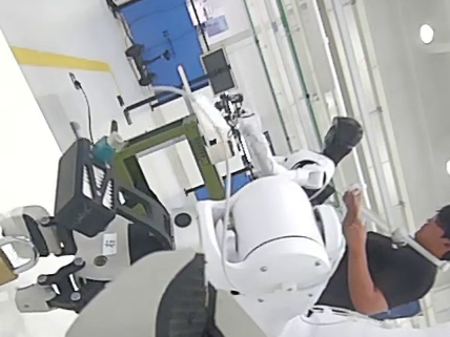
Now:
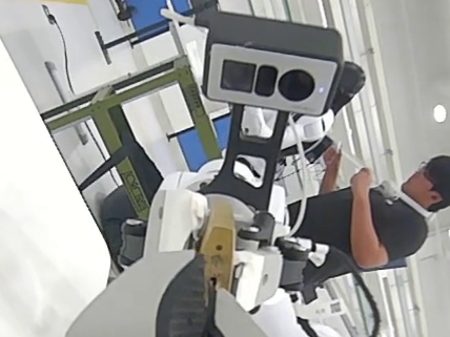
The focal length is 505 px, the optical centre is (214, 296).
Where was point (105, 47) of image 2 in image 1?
[126, 109]
